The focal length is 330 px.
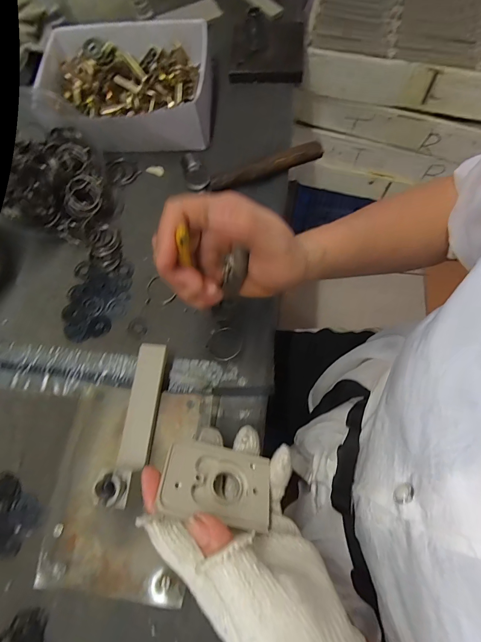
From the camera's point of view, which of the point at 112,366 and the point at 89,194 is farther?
the point at 89,194

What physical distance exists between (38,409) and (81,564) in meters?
0.140

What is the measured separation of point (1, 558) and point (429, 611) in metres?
0.320

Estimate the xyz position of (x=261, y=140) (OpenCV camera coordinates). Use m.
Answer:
(0.032, -0.274, 0.505)

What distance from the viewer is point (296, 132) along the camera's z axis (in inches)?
31.90

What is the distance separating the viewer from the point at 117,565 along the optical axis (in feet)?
0.851

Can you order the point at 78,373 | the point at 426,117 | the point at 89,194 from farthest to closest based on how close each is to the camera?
the point at 426,117, the point at 89,194, the point at 78,373

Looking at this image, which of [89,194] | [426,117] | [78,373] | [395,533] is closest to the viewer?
[395,533]

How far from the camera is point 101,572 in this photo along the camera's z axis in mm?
259

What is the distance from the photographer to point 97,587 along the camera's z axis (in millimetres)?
257

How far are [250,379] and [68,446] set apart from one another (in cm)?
17.6

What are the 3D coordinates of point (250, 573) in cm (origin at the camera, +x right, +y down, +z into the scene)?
(0.5, 13.4, 17.6)

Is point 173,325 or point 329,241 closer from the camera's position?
point 329,241

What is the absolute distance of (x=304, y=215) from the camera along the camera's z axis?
107.5 cm

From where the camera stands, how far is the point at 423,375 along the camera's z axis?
20.8cm

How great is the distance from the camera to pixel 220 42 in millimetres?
462

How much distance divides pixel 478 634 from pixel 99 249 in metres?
0.405

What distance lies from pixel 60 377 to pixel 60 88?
0.369 m

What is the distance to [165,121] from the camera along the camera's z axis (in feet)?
1.229

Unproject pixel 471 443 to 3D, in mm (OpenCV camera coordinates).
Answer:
(120, 64, 173)

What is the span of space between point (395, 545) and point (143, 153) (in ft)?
1.509

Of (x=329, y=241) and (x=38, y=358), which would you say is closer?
(x=329, y=241)

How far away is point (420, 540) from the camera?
0.180 meters
